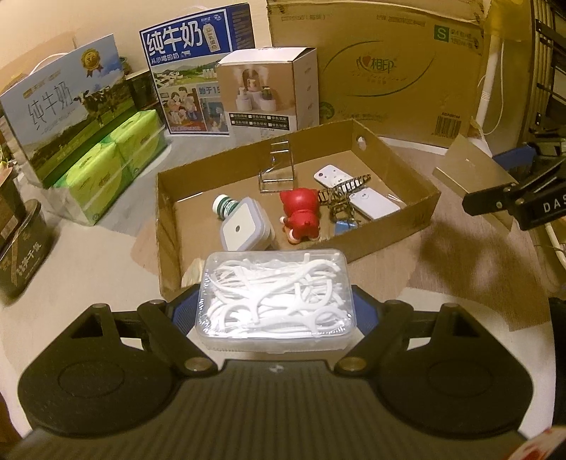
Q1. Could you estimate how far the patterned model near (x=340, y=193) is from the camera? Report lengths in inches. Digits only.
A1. 14.0

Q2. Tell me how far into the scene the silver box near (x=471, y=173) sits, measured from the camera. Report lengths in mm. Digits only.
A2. 179

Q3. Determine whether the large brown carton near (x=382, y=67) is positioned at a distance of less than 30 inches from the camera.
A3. yep

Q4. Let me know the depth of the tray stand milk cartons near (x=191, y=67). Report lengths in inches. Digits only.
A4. 17.0

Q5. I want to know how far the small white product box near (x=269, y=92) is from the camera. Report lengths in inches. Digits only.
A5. 14.0

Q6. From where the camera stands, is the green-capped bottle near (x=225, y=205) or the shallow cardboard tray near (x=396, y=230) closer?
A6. shallow cardboard tray

